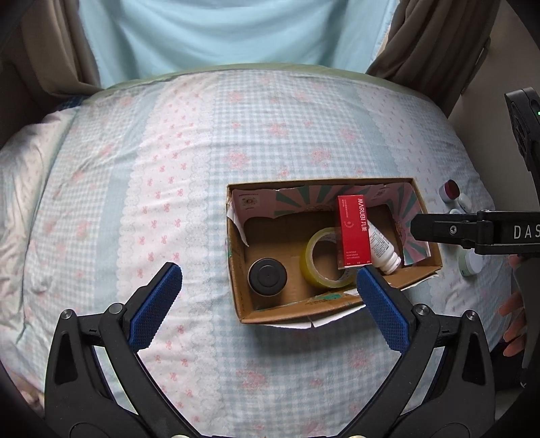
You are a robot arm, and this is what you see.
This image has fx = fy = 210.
Looking at this photo, is the bed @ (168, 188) or the light blue curtain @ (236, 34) farther from where the picture was taken? Tell me briefly. -> The light blue curtain, I'd say.
distance camera the black-lidded jar
No need to be exact. Tell me briefly. -> That's 27 cm.
12 cm of clearance, enough for the black-lidded jar? -> yes
